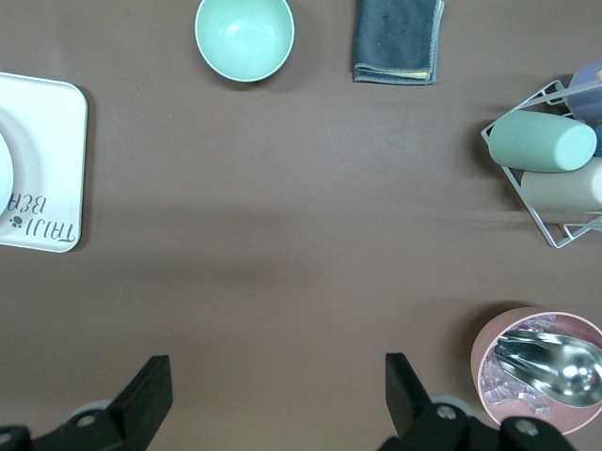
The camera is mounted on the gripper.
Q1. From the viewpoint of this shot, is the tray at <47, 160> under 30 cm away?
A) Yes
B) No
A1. B

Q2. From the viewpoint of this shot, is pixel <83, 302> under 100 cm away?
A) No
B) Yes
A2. B

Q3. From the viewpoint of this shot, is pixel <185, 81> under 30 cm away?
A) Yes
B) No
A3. B

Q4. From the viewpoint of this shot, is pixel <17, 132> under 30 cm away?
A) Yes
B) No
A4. B

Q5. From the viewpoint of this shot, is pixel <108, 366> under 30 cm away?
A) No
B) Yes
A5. A

